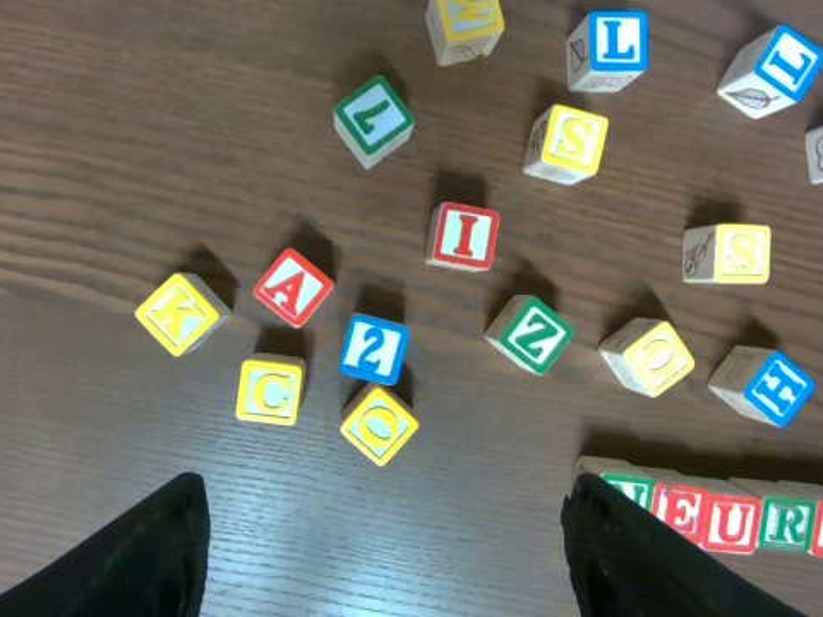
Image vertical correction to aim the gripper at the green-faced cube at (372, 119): up
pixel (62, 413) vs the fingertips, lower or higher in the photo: higher
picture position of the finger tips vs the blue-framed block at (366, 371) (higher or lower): lower
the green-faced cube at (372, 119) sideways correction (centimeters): left 0.5
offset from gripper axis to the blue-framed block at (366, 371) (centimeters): left 0.8, down 7.7
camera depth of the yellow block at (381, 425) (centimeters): 27.8
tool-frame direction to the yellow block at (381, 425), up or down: down
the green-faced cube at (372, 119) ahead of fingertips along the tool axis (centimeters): 21.5
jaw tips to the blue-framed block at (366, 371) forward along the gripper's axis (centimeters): 16.4
